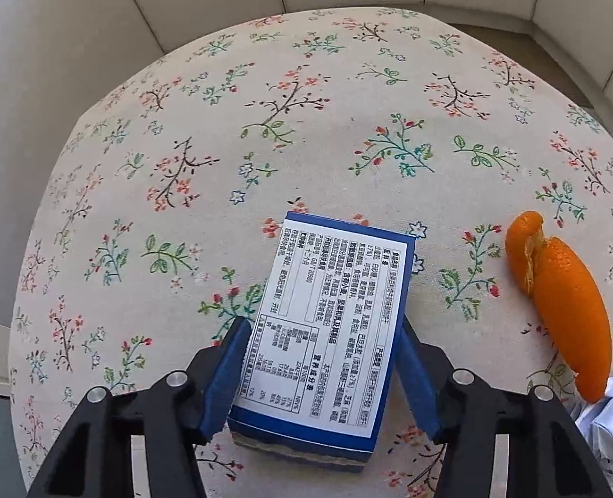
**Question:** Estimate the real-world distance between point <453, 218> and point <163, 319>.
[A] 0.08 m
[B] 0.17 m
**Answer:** B

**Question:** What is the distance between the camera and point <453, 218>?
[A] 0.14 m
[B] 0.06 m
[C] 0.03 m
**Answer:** A

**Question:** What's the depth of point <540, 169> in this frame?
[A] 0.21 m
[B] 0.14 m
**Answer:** B

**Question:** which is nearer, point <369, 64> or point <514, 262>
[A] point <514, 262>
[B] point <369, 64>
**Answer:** A

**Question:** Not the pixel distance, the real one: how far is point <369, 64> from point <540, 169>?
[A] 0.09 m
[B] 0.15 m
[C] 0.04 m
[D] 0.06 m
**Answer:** B

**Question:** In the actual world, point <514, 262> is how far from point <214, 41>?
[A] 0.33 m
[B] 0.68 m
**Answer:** A

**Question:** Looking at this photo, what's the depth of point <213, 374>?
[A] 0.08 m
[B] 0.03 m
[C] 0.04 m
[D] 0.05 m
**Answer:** A

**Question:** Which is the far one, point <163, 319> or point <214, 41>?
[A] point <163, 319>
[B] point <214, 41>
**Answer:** B

